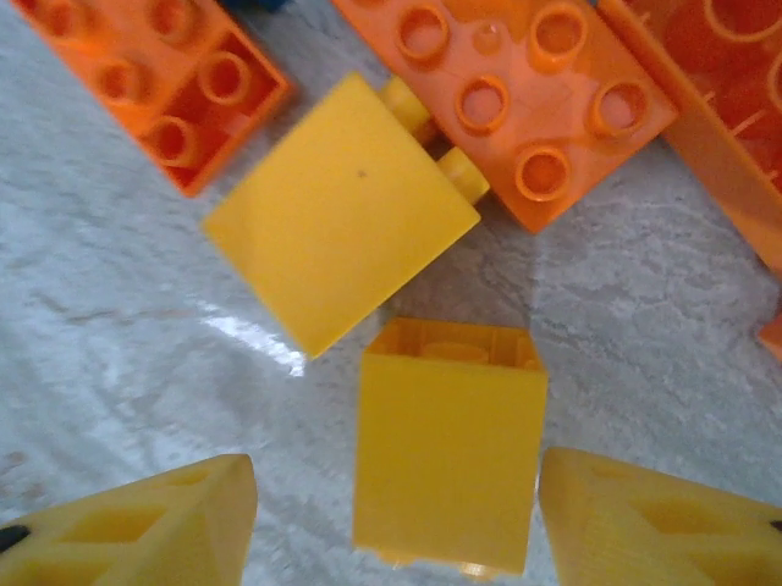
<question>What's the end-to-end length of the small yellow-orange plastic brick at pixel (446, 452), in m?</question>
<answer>0.047</answer>
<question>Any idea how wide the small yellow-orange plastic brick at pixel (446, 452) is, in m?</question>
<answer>0.031</answer>
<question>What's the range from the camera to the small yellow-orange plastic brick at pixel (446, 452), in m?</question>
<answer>0.082</answer>
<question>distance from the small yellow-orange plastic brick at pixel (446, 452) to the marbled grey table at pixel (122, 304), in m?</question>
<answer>0.095</answer>
